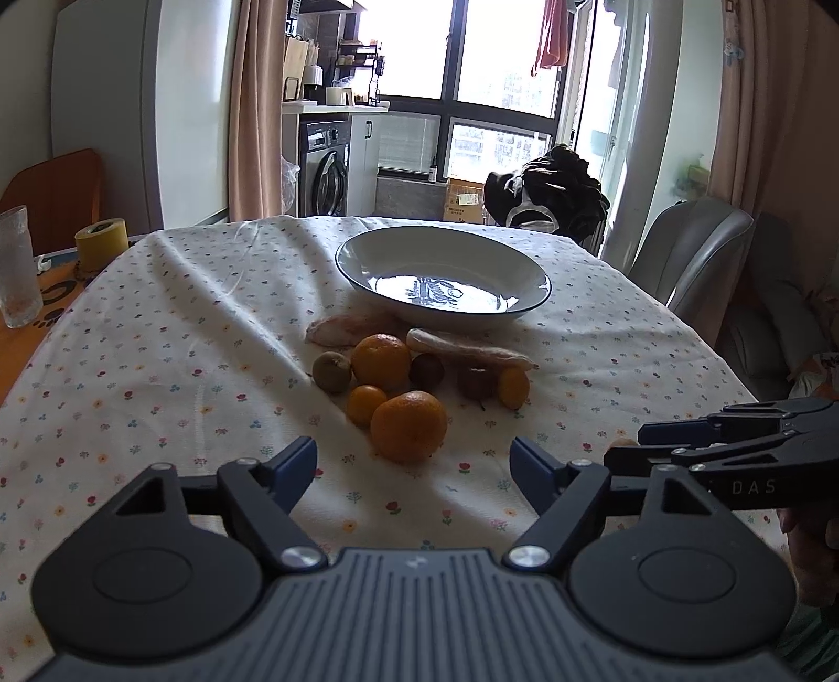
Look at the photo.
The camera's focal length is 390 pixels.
Camera depth of the yellow tape roll relative to the large orange at x=409, y=425: farther.
The side of the image the white bowl at x=438, y=278 must move toward to reach the yellow tape roll is the left.
The large orange at x=409, y=425 is placed, relative to the yellow tape roll, to the right in this shot.
toward the large orange at x=409, y=425, the camera-relative depth direction for the white bowl at x=438, y=278: closer
Considering only the image's vertical axis, the way the large orange at x=409, y=425 lies from the white bowl at x=438, y=278 is down.
